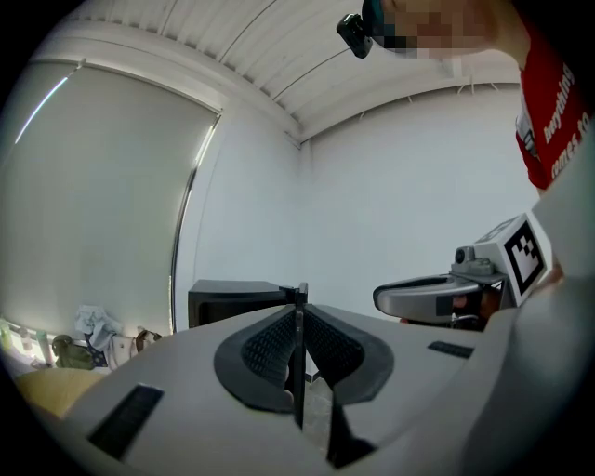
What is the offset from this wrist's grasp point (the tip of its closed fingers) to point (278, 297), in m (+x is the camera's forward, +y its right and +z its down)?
(0.393, -0.087, 0.176)

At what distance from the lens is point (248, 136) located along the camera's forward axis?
1.068 m

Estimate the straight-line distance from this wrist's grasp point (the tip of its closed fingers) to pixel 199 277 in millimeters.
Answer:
871

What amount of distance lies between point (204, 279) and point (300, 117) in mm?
1988

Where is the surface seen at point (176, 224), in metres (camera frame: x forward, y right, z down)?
(0.752, -0.814, -0.086)

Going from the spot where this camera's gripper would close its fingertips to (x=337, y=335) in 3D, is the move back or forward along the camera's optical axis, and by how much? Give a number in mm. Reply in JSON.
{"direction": "back", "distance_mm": 43}

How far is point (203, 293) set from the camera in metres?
0.369

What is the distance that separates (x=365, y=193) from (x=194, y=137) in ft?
4.910

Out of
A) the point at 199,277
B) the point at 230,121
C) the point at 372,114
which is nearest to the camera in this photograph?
the point at 199,277

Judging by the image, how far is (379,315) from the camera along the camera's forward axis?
855 mm

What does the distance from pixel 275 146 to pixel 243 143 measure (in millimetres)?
401

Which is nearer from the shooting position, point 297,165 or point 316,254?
point 316,254

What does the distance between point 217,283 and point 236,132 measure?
1191mm

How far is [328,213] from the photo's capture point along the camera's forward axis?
4.140 feet

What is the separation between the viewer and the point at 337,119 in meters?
1.283

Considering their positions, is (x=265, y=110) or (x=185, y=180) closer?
(x=185, y=180)

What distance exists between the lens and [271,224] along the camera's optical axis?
116.9 centimetres

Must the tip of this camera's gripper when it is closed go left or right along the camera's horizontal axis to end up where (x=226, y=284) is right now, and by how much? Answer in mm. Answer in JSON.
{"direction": "left", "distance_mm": 342}

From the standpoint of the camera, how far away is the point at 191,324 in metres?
0.323

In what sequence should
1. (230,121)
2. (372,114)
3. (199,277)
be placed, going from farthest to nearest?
1. (372,114)
2. (230,121)
3. (199,277)

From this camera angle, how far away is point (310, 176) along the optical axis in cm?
146.4

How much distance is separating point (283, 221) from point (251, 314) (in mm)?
1213

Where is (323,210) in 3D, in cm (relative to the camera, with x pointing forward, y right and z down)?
(130.2, 22.5, -25.5)

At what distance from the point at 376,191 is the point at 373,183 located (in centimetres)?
8.8

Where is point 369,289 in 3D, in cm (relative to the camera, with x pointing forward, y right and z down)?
(94.2, 52.0, 38.7)

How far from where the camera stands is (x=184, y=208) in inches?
31.51

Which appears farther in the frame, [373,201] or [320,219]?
[320,219]
